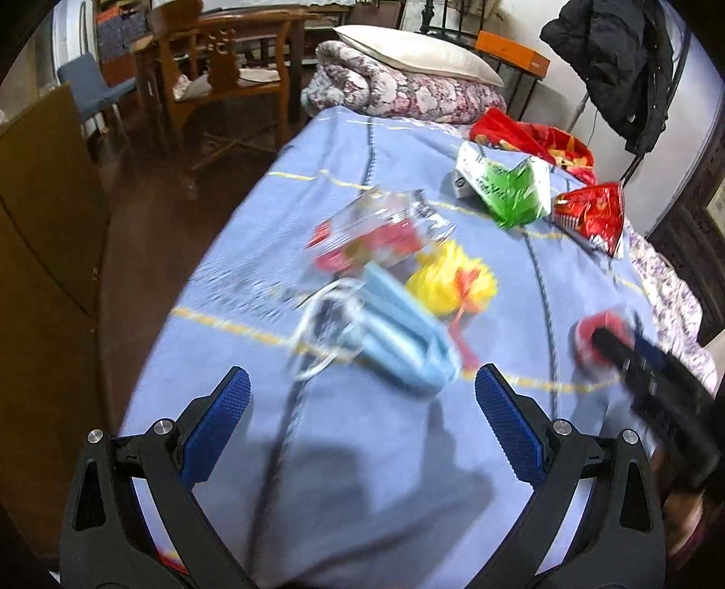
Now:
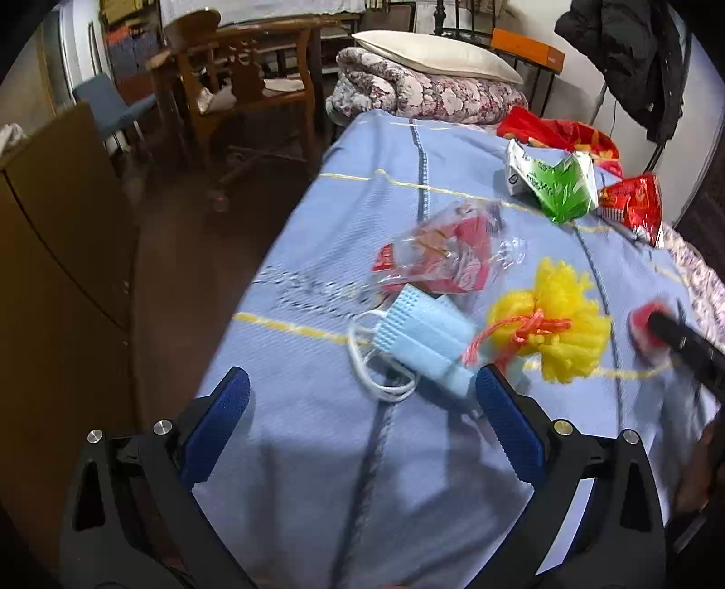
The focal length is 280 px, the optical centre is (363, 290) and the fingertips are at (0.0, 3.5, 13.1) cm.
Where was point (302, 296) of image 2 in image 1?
[232, 294]
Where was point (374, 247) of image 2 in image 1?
[303, 247]
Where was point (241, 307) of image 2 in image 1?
[178, 302]
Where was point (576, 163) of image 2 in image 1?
[529, 169]
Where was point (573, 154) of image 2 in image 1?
[529, 159]
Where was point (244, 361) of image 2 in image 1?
[176, 353]
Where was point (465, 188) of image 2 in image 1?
[409, 190]
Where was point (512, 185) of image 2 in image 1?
[459, 188]
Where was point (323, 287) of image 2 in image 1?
[252, 286]
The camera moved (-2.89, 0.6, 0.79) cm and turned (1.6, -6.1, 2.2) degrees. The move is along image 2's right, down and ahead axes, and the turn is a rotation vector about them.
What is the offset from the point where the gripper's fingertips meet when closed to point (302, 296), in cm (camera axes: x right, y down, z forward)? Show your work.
Same point in image 1: (232, 294)
Lens distortion: too large to triangulate
Depth by eye ≈ 16.3 cm
Right of the camera = (x - centre x) * depth / focal length = (302 - 363) * 16.3 / 280 = -3.6 cm
Down from the camera = (y - centre y) * depth / focal length = (296 - 290) * 16.3 / 280 = 0.3 cm
Offset = (right, down, depth) - fingertips = (-3.6, 0.3, 16.3) - (0.0, 3.5, 13.1) = (-3.6, -3.2, 3.2) cm
Between the fingers? no
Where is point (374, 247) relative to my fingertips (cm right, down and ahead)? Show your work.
Same point in image 1: (303, 247)
Lens distortion: small
With the camera's turn undone = (303, 247) rotated by (-1.6, 6.1, -2.2) degrees = (332, 257)
Shift in x = 332 - 374 = -42 px
Pixels from centre = 332 - 363 = -31 px
Depth = (focal length * move right - pixels from centre * move ahead) / shift = (280 * (-2.89) - (-31) * 0.79) / (-42) = (-809.2 - (-24.49)) / (-42) = -784.71 / (-42) = 18.7 cm
Right of the camera = (x - centre x) * depth / focal length = (374 - 363) * 18.7 / 280 = 0.7 cm
Down from the camera = (y - centre y) * depth / focal length = (247 - 290) * 18.7 / 280 = -2.9 cm
Offset = (right, down, depth) - fingertips = (0.7, -2.9, 18.7) - (0.0, 3.5, 13.1) = (0.7, -6.4, 5.6) cm
Between the fingers? no
